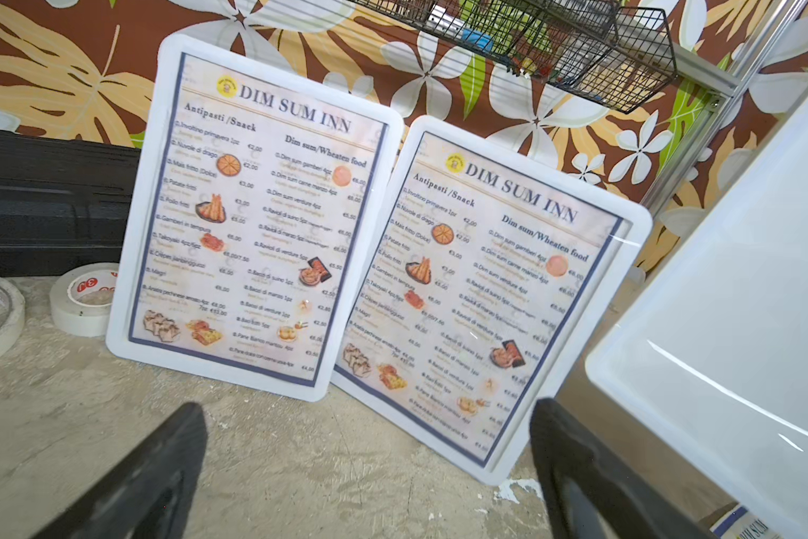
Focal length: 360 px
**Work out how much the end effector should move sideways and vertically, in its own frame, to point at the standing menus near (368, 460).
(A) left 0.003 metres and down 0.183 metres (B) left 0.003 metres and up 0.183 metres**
(A) left 0.003 metres and down 0.183 metres

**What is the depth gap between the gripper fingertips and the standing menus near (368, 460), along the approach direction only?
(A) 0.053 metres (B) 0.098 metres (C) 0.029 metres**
(B) 0.098 metres

